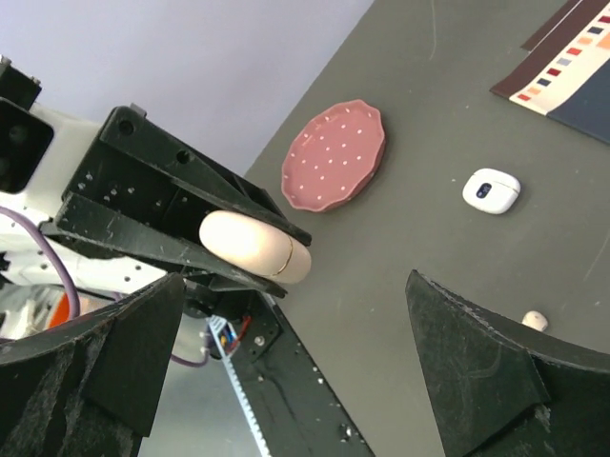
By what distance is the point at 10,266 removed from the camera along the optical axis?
44.6 cm

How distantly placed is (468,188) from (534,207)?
0.218ft

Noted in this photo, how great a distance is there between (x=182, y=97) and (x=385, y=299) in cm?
52.3

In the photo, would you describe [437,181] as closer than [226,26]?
Yes

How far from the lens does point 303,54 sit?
0.75 m

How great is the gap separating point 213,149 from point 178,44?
0.20 metres

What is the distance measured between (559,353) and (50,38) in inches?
28.69

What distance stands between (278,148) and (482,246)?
0.45m

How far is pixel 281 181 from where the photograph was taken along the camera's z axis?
63.6 cm

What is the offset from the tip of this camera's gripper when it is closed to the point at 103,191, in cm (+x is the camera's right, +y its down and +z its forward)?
(-10.7, -4.2, 5.4)

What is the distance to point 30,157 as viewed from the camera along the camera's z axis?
19.1 centimetres

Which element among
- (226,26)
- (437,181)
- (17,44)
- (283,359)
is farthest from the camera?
(226,26)

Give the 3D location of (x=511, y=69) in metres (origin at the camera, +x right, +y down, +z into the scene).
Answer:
(0.255, -0.200, 0.457)

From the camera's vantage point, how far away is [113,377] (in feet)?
0.30

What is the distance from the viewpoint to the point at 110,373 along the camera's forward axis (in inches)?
3.55

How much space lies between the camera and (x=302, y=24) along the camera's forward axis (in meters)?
0.72

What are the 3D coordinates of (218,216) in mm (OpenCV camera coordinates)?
(-41, -7, 177)

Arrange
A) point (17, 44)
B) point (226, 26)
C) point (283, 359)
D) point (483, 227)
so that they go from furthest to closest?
point (226, 26)
point (17, 44)
point (283, 359)
point (483, 227)

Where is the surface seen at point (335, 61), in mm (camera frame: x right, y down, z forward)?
(60, -329, 717)

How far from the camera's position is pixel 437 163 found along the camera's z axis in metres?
0.47

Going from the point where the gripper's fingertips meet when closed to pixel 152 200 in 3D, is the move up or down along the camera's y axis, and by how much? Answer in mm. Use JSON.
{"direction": "up", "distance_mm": 38}

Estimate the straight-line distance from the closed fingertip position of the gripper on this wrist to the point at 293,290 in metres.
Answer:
0.41

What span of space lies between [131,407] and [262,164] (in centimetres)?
66.9

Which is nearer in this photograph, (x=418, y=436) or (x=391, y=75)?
(x=418, y=436)

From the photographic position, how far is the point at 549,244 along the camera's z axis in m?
0.35

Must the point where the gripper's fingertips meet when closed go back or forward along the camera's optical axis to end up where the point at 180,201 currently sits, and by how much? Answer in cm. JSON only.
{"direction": "forward", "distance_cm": 7.7}
